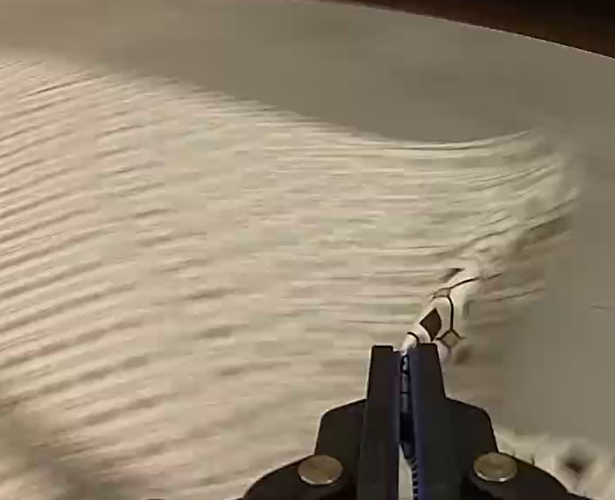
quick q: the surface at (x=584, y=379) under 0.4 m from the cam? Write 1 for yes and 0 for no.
1
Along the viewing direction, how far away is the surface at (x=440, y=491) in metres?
0.077 m
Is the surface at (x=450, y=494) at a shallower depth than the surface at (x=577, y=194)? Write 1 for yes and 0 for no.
1
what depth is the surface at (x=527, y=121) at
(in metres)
0.363 m
